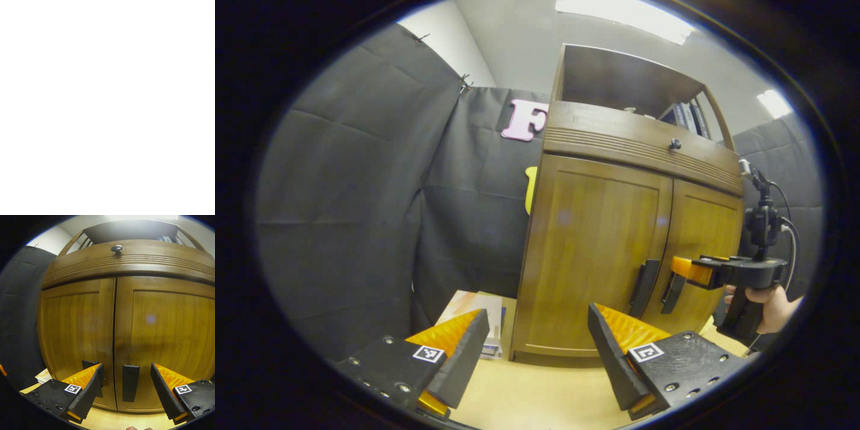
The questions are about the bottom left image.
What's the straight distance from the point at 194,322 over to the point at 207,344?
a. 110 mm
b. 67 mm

b

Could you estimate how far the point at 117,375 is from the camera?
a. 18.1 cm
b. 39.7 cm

a

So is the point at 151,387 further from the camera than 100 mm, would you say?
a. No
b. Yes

b

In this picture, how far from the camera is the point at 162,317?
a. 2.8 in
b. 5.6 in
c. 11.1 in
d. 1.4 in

b

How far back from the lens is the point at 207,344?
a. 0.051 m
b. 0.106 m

b

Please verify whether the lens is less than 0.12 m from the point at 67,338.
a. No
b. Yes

a

